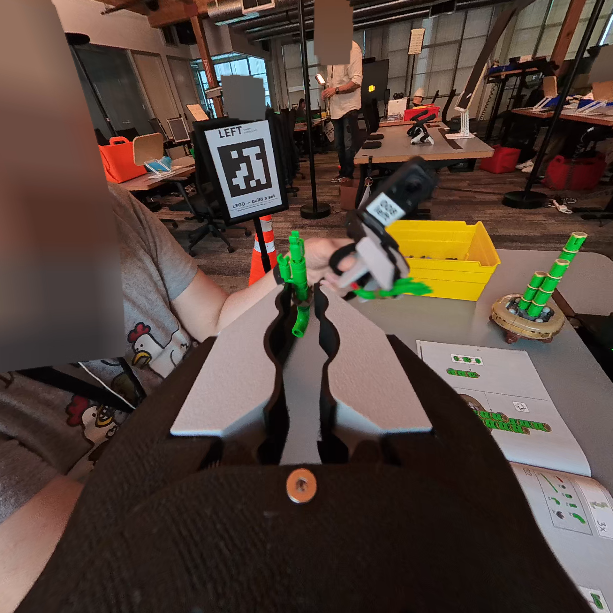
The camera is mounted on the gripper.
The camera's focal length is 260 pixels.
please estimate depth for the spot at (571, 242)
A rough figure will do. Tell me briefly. Approximately 0.4 m.
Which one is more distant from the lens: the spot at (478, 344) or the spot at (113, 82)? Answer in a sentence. That would be the spot at (113, 82).
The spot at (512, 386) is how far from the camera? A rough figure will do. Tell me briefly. 0.4 m from the camera.
